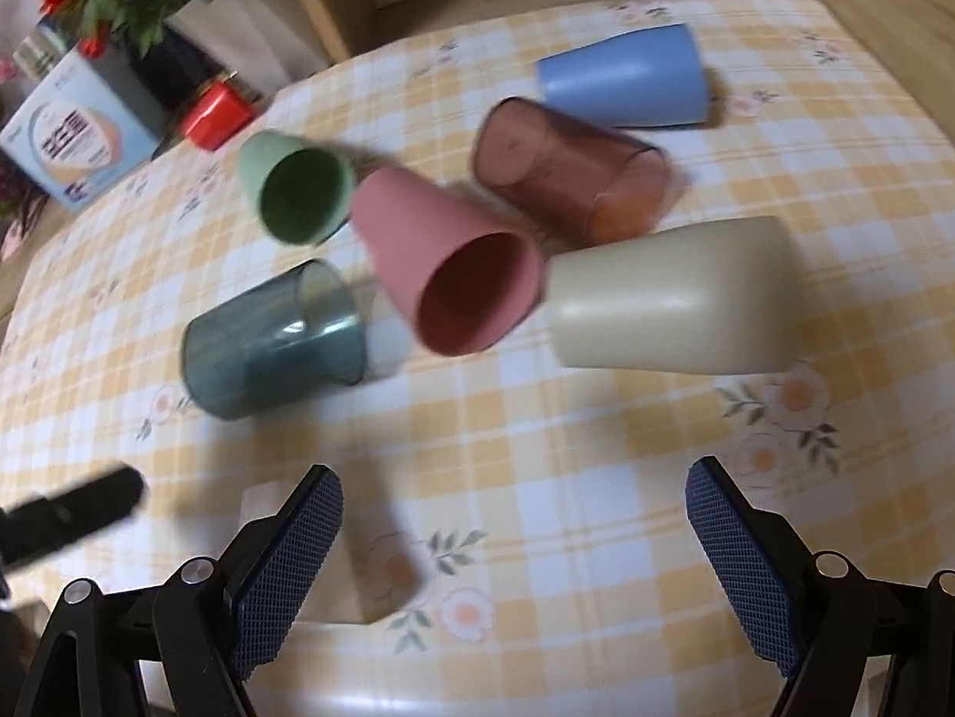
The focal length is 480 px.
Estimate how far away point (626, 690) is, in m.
0.17
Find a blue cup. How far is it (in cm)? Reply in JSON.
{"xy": [644, 78], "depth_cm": 24.9}
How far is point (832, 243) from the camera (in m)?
0.23
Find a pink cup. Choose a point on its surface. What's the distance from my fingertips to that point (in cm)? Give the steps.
Where the fingertips would meet: at (514, 478), depth ≈ 12.9 cm
Pink cup: at (463, 277), depth ≈ 26.1 cm
Ahead = object depth - fingertip depth = 26.1 - 12.9 = 13.2 cm
Right of the fingertips ≈ -2.7 cm
Down from the fingertips ≈ -7.4 cm
Distance = sqrt(ahead^2 + right^2 + down^2) = sqrt(13.2^2 + (-2.7)^2 + (-7.4)^2) = 15.4 cm
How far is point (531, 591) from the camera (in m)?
0.19
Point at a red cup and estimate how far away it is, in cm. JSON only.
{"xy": [597, 186], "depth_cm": 20.8}
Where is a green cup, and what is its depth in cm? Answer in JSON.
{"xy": [300, 186], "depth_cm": 32.0}
